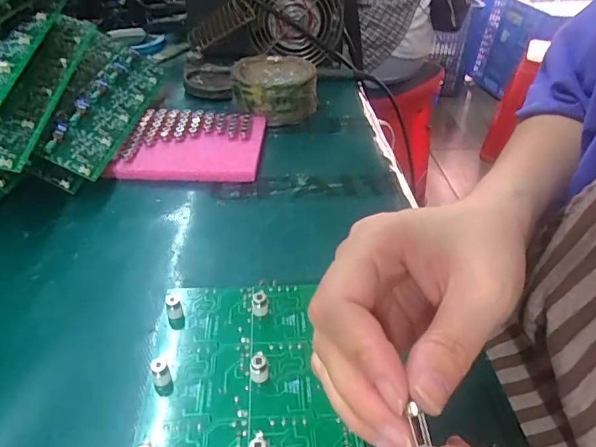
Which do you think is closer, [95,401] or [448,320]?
[448,320]

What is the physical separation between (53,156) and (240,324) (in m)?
0.210

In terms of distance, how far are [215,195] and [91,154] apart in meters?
0.107

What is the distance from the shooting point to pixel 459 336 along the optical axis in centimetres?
17.0

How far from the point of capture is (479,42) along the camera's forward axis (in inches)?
81.77

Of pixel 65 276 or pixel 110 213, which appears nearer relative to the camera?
pixel 65 276

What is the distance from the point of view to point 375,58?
1.082 metres

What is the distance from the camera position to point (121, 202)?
15.59 inches

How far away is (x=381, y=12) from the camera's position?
105.9 cm

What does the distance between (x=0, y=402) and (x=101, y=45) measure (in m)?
0.379

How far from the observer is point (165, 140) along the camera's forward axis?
1.472 feet

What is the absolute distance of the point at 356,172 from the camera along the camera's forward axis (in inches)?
17.24

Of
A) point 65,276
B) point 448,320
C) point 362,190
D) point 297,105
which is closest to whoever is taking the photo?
point 448,320

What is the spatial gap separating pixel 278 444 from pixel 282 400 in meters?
0.024

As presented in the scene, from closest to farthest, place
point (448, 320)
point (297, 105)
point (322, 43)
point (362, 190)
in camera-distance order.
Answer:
point (448, 320)
point (362, 190)
point (297, 105)
point (322, 43)

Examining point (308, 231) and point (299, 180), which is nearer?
point (308, 231)

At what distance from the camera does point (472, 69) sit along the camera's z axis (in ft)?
6.973

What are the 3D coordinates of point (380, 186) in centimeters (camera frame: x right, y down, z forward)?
(7.2, -3.3, 42.3)

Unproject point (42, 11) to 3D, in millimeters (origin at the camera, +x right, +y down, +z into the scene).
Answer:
(-220, -182, 421)

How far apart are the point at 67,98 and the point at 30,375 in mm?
255

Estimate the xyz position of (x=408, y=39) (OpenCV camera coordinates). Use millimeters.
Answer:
(245, -409, 1083)

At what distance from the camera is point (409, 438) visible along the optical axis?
0.160 metres

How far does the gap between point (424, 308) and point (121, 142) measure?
1.047 feet
